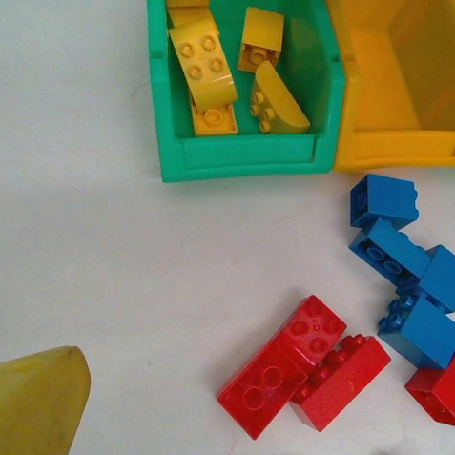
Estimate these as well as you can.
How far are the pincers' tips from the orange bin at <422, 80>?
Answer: About 32.0 cm.
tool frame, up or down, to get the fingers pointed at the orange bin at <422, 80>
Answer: You'd move up.
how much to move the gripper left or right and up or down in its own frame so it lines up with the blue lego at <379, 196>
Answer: You'd move 7.7 cm to the right and 2.7 cm down.
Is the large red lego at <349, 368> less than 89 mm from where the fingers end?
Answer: Nope
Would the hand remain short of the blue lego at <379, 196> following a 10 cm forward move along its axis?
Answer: Yep
